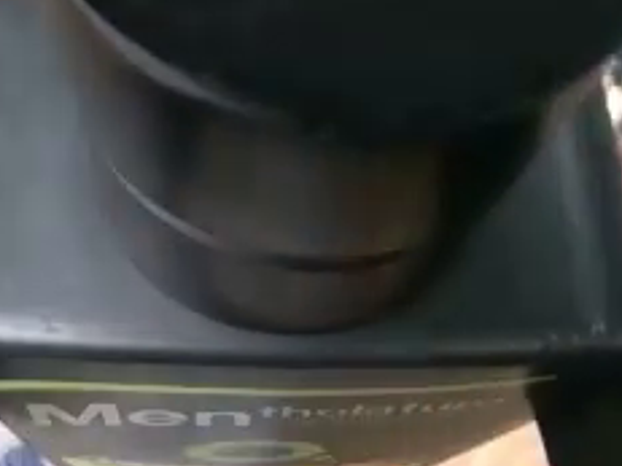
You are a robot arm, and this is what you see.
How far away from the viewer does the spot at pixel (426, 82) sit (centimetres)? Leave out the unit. 4.7
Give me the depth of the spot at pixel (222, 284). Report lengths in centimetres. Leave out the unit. 6.4
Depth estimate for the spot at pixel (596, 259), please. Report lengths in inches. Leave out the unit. 3.1
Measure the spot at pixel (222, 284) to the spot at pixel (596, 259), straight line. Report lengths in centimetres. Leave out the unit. 3.4
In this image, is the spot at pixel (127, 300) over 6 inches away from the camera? No
